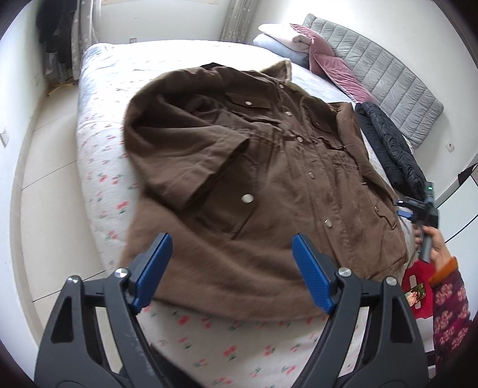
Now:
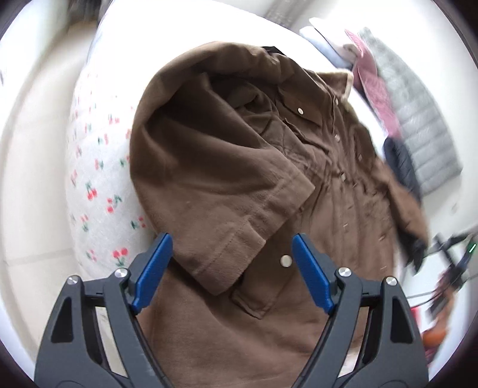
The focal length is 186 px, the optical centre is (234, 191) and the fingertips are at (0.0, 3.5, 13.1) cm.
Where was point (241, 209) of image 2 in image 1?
[194, 160]
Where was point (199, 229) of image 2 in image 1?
[167, 172]
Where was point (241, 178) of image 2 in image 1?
[193, 144]
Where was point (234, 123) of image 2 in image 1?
[184, 117]
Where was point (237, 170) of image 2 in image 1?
[189, 140]
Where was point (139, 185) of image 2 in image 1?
[132, 157]
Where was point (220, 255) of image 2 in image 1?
[179, 181]
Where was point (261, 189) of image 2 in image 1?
[206, 147]
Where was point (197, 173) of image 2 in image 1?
[166, 149]
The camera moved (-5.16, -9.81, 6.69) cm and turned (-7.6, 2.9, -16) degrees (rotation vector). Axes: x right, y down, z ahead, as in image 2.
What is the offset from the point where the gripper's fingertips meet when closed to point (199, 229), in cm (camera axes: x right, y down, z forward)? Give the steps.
Same point in image 1: (167, 172)
Lens distortion: small
With the camera's turn undone = (167, 172) rotated by (7.6, -2.9, 16) degrees = (166, 126)
Disparity in y = 126 − 229 = -103 px
Pixels from centre = 126 − 191 = -65 px
Depth = (focal length × move down − pixels from centre × move ahead) / disparity = (186 × (-9.81) − (-65) × 6.69) / (-103) = (-1824.66 − (-434.85)) / (-103) = -1389.81 / (-103) = 13.5 cm
Right of the camera ≈ -2.6 cm
Down from the camera ≈ 2.9 cm
Offset = (right, down, depth) − fingertips = (-2.6, 2.9, 13.5) − (0.0, 3.5, 13.1) = (-2.6, -0.6, 0.4) cm
Would closing now pinch that exact spot? maybe
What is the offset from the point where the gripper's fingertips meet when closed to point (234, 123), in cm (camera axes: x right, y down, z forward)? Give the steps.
Same point in image 1: (184, 117)
Lens distortion: too large to triangulate
Depth ≈ 17.7 cm
Right of the camera ≈ 0.0 cm
Down from the camera ≈ -6.8 cm
Offset = (right, down, depth) − fingertips = (0.0, -6.8, 17.7) − (0.0, 3.5, 13.1) = (0.0, -10.3, 4.6) cm
Would closing now pinch that exact spot? no
